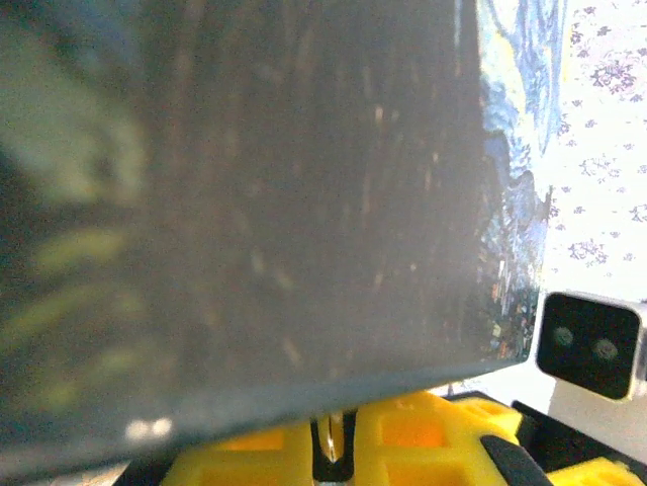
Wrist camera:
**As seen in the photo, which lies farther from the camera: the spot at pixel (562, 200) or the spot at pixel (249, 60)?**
The spot at pixel (562, 200)

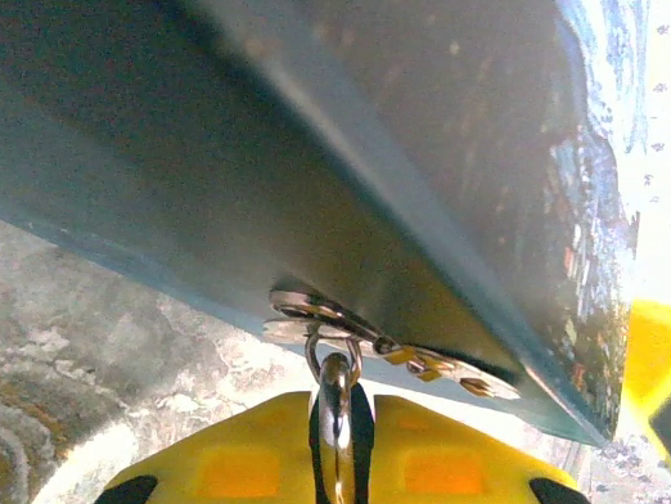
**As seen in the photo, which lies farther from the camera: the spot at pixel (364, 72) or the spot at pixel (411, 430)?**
The spot at pixel (411, 430)

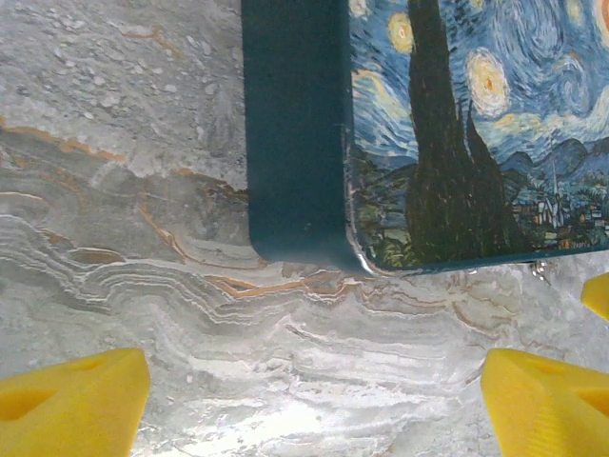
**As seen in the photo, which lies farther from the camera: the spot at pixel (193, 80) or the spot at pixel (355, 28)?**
The spot at pixel (193, 80)

